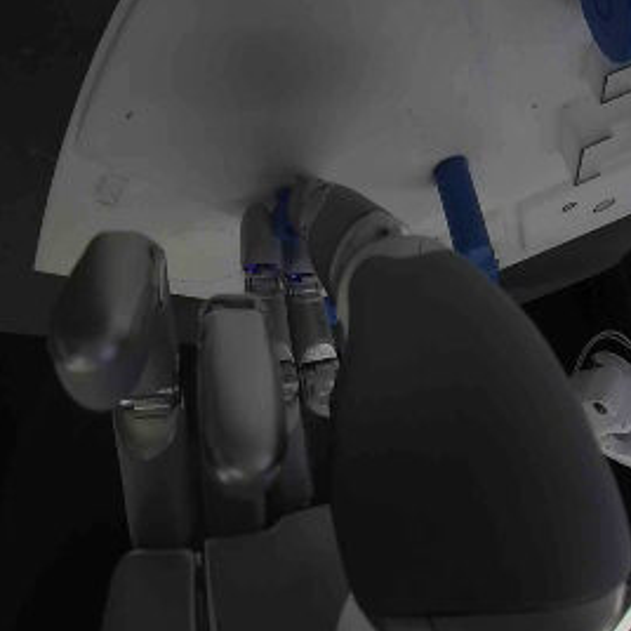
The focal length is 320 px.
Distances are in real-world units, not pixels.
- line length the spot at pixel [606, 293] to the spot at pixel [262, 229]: 150cm
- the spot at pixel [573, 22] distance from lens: 7cm
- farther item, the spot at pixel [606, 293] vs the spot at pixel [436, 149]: The spot at pixel [606, 293]
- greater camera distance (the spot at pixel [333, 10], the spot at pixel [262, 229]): The spot at pixel [262, 229]
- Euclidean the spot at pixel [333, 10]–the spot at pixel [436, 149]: 7cm
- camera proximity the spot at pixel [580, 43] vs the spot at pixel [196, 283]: The spot at pixel [580, 43]
